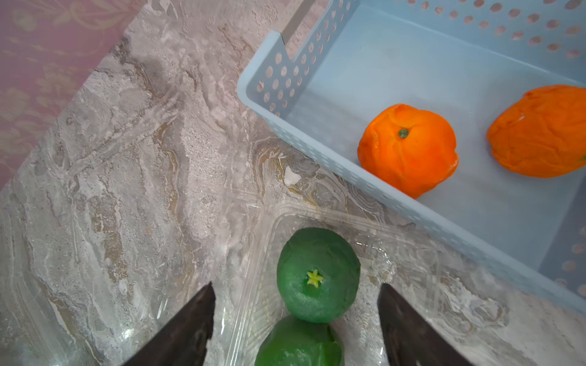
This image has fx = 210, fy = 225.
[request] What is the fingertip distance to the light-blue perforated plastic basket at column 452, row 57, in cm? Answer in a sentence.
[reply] The light-blue perforated plastic basket at column 452, row 57 is located 27.7 cm from the end effector's fingertips.
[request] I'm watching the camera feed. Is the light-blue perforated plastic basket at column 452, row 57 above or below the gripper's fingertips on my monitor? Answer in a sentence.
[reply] The light-blue perforated plastic basket at column 452, row 57 appears above the gripper's fingertips in the image.
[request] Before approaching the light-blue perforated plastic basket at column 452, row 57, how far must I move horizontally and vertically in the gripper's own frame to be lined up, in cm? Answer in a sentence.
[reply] Aligning the claw with the light-blue perforated plastic basket at column 452, row 57 in the tool frame takes 17.2 cm to the right and 9.9 cm up.
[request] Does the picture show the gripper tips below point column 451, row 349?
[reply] No.
